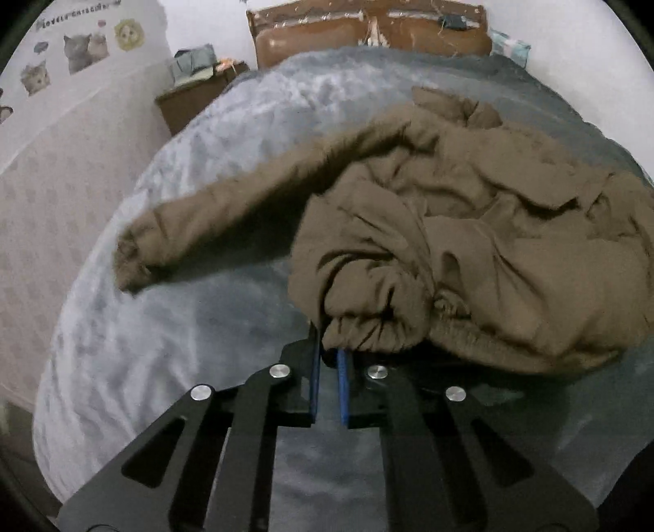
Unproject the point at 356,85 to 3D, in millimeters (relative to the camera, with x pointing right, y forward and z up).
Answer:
(113, 808, 694)

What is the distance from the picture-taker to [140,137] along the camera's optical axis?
1.156 metres

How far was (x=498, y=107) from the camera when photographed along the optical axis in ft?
2.042

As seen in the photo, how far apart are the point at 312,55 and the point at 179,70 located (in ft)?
3.588

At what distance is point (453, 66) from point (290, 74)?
92.2 centimetres

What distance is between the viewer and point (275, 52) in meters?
1.292

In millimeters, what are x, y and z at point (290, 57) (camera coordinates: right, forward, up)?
(-236, 1199, 1304)

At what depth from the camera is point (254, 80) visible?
1118 millimetres

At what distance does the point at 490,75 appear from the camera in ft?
2.937

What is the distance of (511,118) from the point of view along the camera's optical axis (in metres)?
0.568

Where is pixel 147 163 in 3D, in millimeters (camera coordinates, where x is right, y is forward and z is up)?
(-1200, 1260, 656)

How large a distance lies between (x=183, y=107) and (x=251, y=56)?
65.1cm

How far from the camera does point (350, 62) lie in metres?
1.033

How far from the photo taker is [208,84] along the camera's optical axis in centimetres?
122.4

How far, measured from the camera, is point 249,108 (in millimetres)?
753

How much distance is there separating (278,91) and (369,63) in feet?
1.891

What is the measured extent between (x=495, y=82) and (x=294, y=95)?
1035 mm
